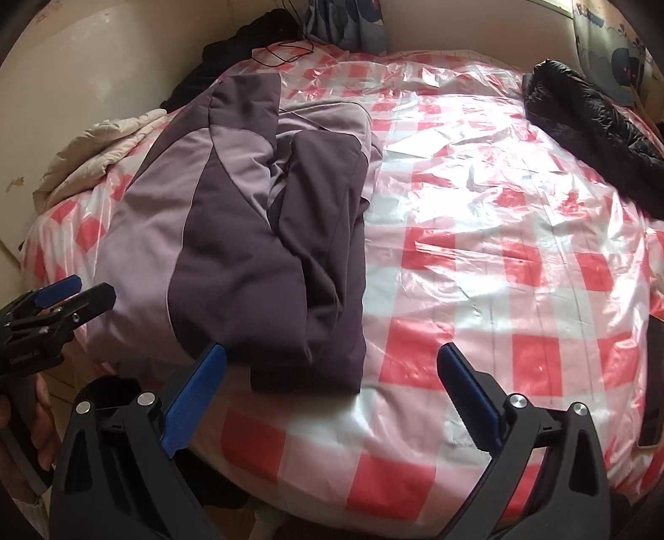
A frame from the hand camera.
The straight-line distance between the plastic cover at x=478, y=186 and the spot at pixel x=425, y=414 is 29.2cm.
Of the spot at pixel x=500, y=167 and the spot at pixel x=418, y=377, the one sitting further away is the spot at pixel x=500, y=167.
The distance between the lens and the plastic cover at x=478, y=186 is 30.1cm.
The spot at pixel x=189, y=378 appears at a camera distance of 7.8cm.
The straight-line distance between the spot at pixel x=508, y=287 and the spot at pixel x=418, y=377 is 13.0cm.
Of the spot at pixel x=456, y=135 and the spot at pixel x=508, y=287, the one nearer the lens is the spot at pixel x=508, y=287.
A straight line from the spot at pixel x=500, y=167 to the spot at pixel x=157, y=174 would be 44.5cm long.
